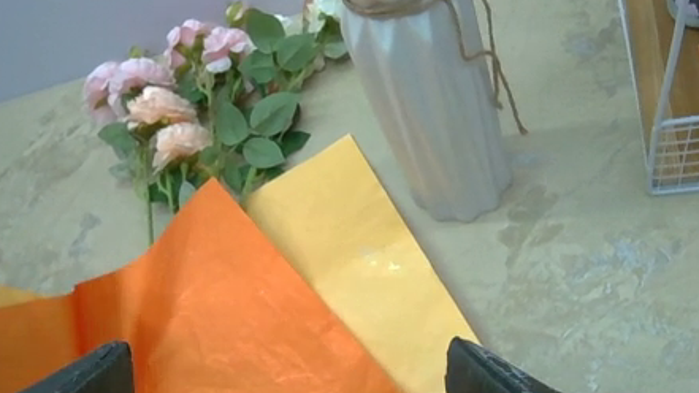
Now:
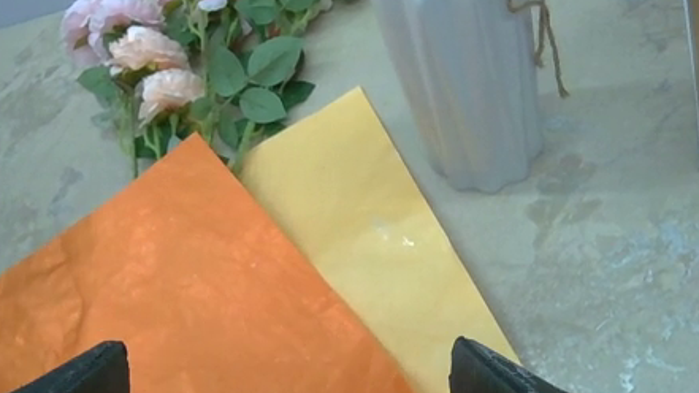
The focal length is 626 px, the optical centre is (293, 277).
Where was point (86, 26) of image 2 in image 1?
[106, 88]
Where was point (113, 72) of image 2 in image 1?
[130, 126]
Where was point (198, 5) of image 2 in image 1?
[206, 68]
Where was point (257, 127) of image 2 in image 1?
[259, 172]
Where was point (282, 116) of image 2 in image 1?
[281, 161]
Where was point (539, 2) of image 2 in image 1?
[490, 52]
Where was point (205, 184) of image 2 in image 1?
[212, 222]
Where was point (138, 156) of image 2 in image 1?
[152, 200]
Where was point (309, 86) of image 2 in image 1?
[305, 135]
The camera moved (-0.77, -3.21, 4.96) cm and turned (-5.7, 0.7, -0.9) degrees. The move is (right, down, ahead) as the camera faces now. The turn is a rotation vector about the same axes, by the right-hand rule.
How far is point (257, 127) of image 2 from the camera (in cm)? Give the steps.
Match in image 1: (259, 172)
Lens distortion: small
With the camera's turn undone = (259, 172) rotated by (5.7, -0.7, 0.9) degrees = (253, 106)
Parallax in y = 106 - 127 = -21 px
Pixels from centre = 106 - 277 = -171 px
Depth = (focal length * move down - pixels from centre * move ahead) / parallax = (626 * (-3.21) - (-171) * 4.96) / (-21) = (-2009.46 - (-848.16)) / (-21) = -1161.3 / (-21) = 55.3 cm
